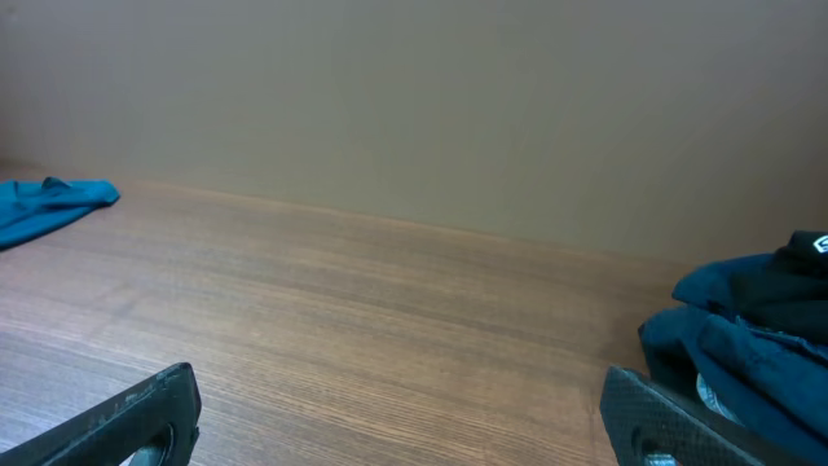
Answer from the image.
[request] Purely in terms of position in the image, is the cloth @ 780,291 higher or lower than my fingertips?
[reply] higher
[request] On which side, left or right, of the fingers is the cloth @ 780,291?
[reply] right
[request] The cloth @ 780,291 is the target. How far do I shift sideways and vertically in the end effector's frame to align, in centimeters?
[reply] 25.7 to the right and 8.7 down
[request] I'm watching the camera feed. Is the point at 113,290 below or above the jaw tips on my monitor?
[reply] above
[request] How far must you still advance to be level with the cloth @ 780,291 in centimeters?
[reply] 17.6
